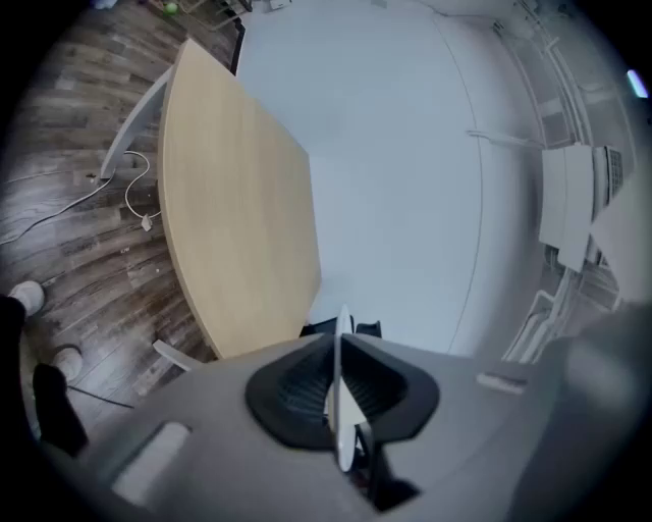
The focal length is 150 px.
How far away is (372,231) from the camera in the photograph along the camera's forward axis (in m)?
1.105

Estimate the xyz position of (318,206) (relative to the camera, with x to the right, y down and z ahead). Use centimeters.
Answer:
(-7.9, -38.9, 108.8)

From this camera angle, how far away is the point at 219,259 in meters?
0.300

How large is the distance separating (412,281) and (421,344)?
0.810 metres

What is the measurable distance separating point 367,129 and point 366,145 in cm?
12.1

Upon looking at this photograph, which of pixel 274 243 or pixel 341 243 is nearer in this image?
pixel 274 243

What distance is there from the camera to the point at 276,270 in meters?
0.558

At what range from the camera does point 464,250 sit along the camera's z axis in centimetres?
105.8

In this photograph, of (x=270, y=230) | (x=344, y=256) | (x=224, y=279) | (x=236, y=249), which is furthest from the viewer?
(x=344, y=256)

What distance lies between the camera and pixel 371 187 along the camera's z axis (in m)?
1.009

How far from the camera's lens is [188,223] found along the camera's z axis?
221 millimetres

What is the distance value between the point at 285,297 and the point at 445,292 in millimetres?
1371

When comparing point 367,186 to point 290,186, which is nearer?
point 290,186

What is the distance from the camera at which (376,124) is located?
0.861 metres

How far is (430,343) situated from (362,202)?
5.309 ft

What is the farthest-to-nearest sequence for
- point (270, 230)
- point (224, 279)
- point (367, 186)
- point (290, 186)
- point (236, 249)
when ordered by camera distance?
point (367, 186), point (290, 186), point (270, 230), point (236, 249), point (224, 279)

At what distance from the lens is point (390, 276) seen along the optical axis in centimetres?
119.5

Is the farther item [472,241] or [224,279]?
[472,241]

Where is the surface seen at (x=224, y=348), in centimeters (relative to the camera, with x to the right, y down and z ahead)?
(-24.0, 20.4, 28.5)

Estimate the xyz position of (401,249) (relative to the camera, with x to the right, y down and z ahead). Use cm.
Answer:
(56.0, -7.9, 112.0)

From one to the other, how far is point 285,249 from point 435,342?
5.938 ft

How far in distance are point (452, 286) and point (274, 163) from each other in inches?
63.31

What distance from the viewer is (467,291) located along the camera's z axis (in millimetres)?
1163
